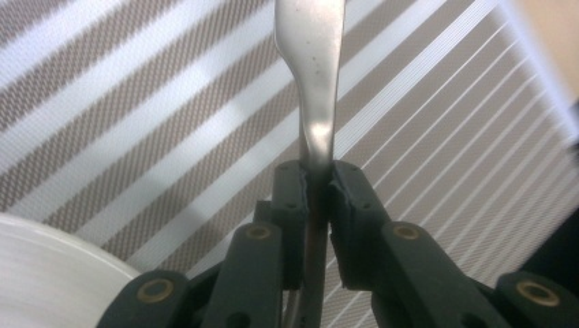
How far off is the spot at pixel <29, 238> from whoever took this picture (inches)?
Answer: Estimated at 3.7 in.
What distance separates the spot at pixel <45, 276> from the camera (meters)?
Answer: It's 0.101 m away.
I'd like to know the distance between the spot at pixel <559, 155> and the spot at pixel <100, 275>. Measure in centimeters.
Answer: About 28.2 cm apart.
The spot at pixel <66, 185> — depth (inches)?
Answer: I'd estimate 4.9 in.
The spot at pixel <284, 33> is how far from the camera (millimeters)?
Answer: About 75 mm from the camera.
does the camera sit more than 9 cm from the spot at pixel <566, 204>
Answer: Yep.
